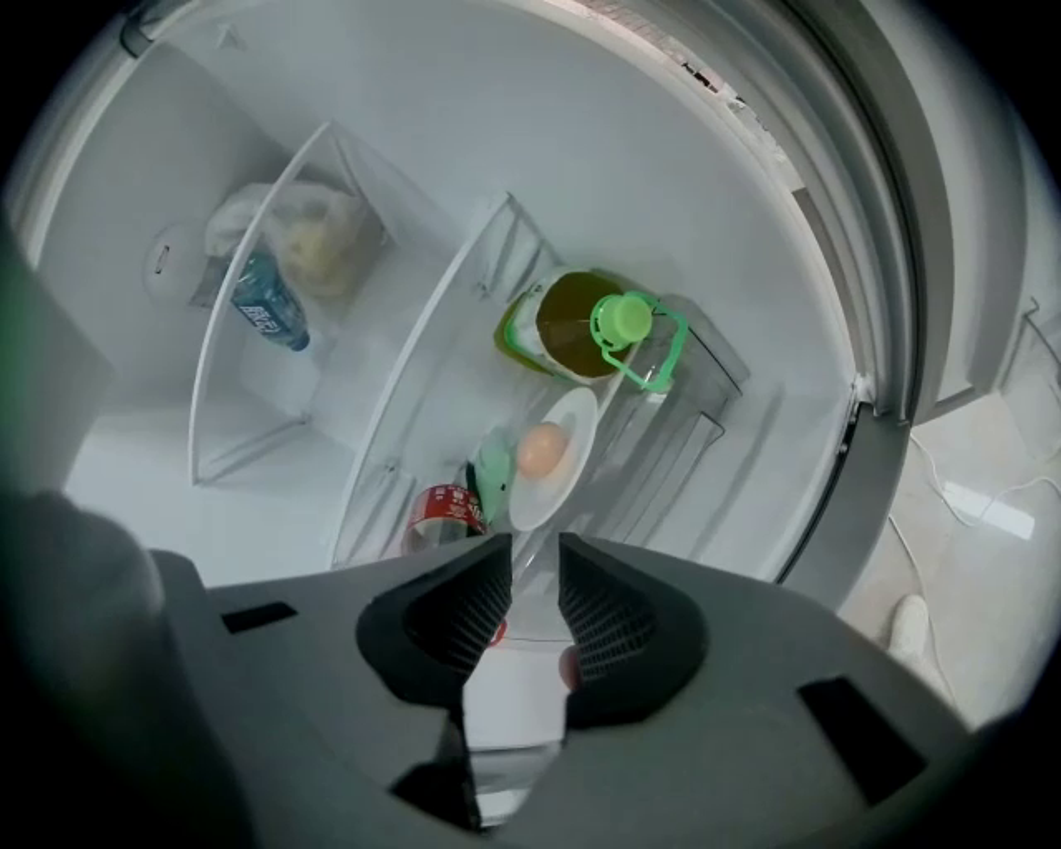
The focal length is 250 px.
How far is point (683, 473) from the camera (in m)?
0.232
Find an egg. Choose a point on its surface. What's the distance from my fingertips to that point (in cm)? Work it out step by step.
Where the fingertips would meet: at (516, 536), depth ≈ 10.7 cm
Egg: at (542, 446), depth ≈ 23.0 cm
Ahead = object depth − fingertip depth = 23.0 − 10.7 = 12.3 cm
Right of the fingertips ≈ 1.7 cm
Down from the fingertips ≈ -2.7 cm
Straight-line distance = √(ahead² + right² + down²) = √(12.3² + 1.7² + (-2.7)²) = 12.7 cm
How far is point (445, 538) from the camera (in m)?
0.244
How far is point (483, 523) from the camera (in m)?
0.298
